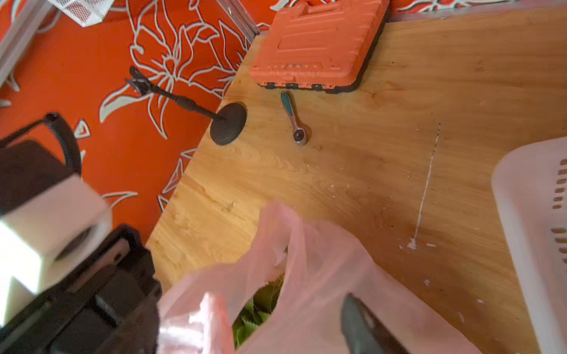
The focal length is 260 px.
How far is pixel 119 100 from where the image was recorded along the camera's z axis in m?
0.58

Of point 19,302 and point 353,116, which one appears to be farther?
point 353,116

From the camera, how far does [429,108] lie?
1.423 ft

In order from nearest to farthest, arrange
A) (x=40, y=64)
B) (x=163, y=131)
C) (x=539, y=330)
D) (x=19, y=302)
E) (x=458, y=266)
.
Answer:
(x=19, y=302)
(x=539, y=330)
(x=458, y=266)
(x=40, y=64)
(x=163, y=131)

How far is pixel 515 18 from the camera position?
0.42 metres

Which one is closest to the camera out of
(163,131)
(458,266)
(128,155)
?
(458,266)

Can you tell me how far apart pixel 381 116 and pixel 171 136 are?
54.1 centimetres

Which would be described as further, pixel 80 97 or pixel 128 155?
pixel 128 155

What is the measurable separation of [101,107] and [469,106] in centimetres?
70.6

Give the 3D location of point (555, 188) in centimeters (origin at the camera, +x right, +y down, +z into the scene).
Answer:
(25.6, 0.9, 28.5)

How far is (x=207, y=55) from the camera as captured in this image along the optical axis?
728 mm

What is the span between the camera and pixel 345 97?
1.720 ft

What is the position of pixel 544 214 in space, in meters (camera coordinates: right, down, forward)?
(0.270, 0.035, 0.313)

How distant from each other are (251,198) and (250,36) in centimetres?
51.6

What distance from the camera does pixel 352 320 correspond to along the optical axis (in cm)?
9.6

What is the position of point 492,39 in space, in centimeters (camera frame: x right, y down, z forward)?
(30.9, -19.2, 42.4)

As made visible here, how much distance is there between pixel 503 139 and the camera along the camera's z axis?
37.3 centimetres

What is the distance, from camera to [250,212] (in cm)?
54.0

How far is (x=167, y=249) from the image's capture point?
0.63 m

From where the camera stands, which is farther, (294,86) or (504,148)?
(294,86)

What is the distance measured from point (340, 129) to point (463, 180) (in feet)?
0.66

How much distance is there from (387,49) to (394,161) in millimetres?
219

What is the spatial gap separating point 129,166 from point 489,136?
0.72 meters
